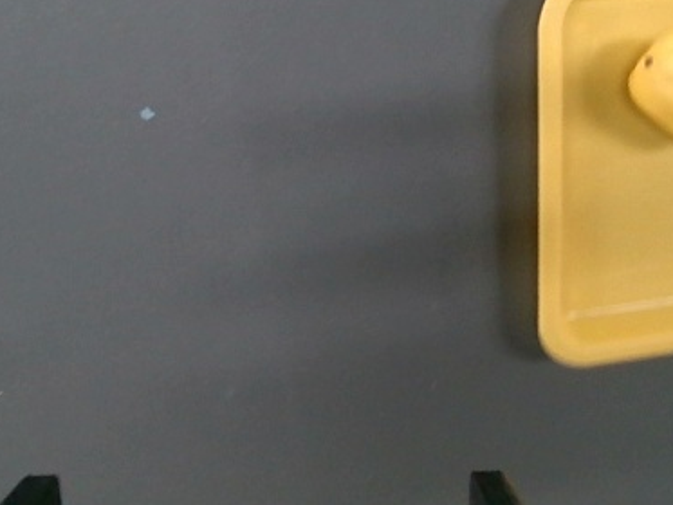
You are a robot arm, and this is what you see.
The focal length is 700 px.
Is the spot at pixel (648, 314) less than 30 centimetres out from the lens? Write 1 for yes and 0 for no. 0
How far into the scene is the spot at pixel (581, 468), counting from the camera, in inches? Its depth is about 22.0 inches.
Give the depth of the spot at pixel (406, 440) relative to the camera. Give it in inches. The depth is 20.8 inches.
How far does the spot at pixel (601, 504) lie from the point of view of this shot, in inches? 22.6 inches from the camera.
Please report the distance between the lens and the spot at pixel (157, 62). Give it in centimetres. It's 41.4 centimetres away.
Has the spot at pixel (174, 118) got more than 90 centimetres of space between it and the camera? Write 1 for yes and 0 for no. 0
